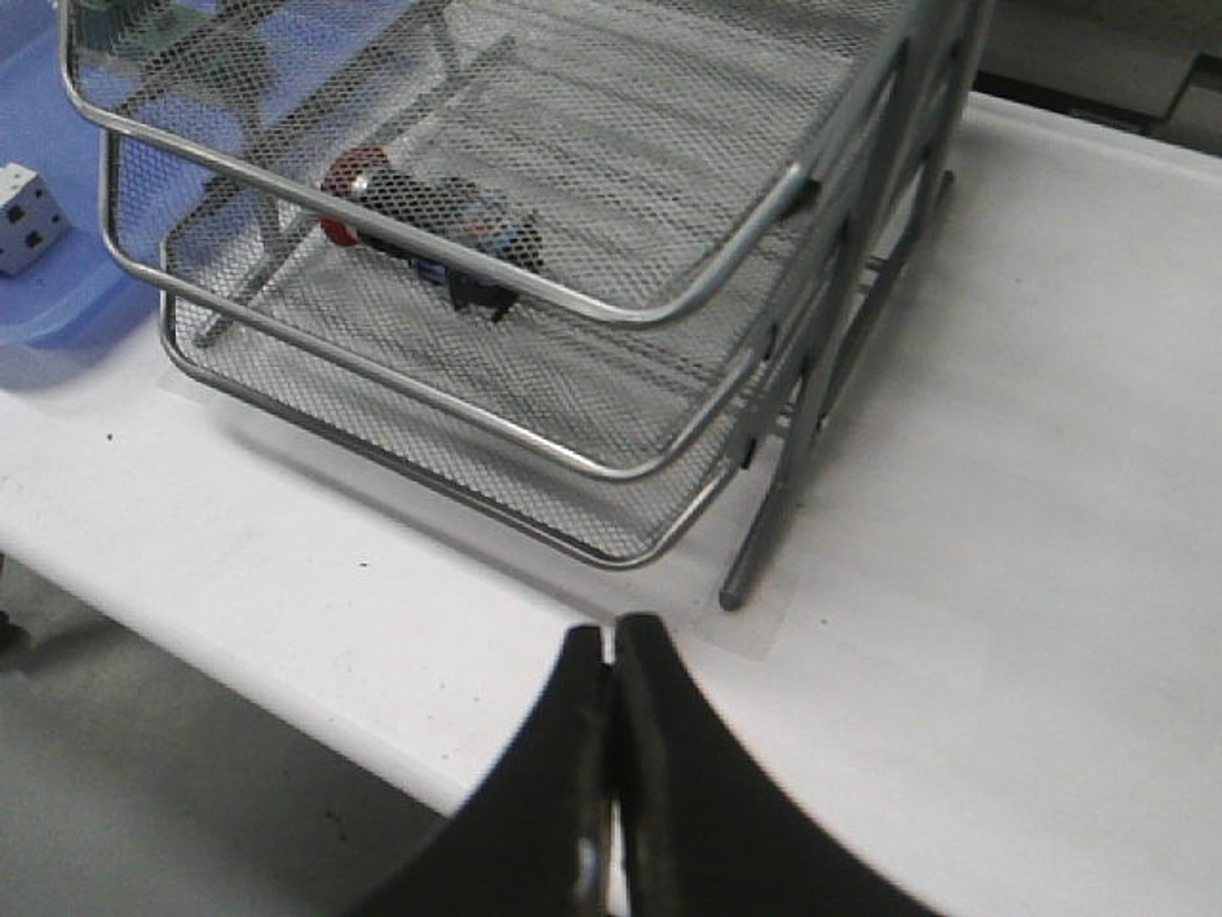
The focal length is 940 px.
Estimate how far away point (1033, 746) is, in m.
0.34
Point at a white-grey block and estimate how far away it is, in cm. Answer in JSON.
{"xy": [31, 218], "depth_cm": 48.7}
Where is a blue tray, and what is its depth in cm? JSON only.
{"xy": [48, 138], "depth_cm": 54.7}
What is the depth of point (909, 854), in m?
0.32
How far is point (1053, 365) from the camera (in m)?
0.44
